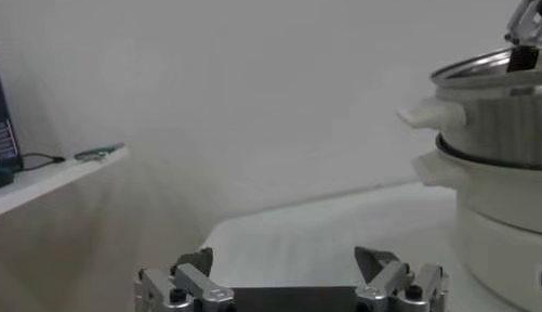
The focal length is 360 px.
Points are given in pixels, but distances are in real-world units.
Pixel (11, 72) lies at a distance from pixel (370, 134) of about 79.3 centimetres.
Seen from the camera, pixel (44, 263) lies at a depth of 89.6 centimetres.
Straight-line distance, pixel (106, 96) to pixel (44, 263): 48.7 centimetres.
The camera is separated from pixel (11, 72) by 79.0 centimetres.
The direct distance between pixel (199, 159) and pixel (36, 18) works out to 45.5 centimetres.
From the viewpoint of this photo, pixel (199, 159) is 75.9 centimetres away.
